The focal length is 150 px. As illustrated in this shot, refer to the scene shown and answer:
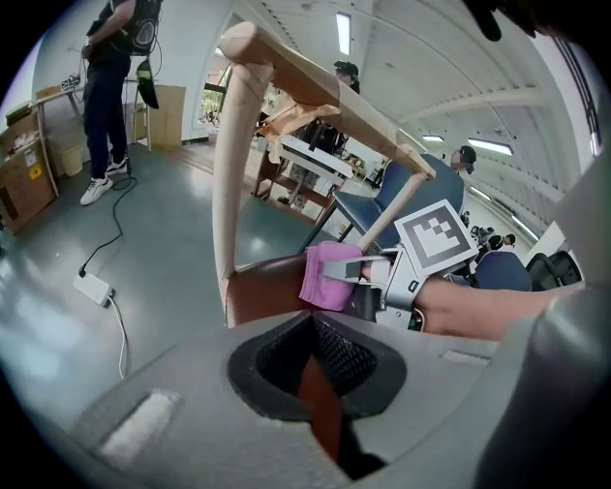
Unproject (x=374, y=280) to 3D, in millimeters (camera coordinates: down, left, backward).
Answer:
(40, -76, -152)

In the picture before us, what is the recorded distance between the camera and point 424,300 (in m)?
0.119

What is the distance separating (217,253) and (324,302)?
0.534 feet

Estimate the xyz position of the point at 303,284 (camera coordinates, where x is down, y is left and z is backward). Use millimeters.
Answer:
(62, 3, -224)

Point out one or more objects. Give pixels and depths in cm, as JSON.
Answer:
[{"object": "brown seat", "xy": [268, 291], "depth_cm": 20.9}, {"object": "cloth", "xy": [327, 282], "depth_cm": 21.1}]

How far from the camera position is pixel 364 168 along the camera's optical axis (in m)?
4.070

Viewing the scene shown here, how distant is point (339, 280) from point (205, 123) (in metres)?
3.375

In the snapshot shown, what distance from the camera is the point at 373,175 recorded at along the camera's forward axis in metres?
4.056

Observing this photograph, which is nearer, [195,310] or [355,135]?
[355,135]

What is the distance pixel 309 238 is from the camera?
718 millimetres

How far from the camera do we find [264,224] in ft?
3.090

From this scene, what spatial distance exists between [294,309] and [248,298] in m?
0.068

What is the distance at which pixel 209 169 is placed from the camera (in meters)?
1.173

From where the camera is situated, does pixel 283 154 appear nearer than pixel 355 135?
No

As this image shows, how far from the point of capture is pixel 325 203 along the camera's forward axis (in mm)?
1171

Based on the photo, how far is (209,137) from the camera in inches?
79.90

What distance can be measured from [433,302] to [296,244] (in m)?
0.840

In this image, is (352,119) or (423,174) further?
(423,174)
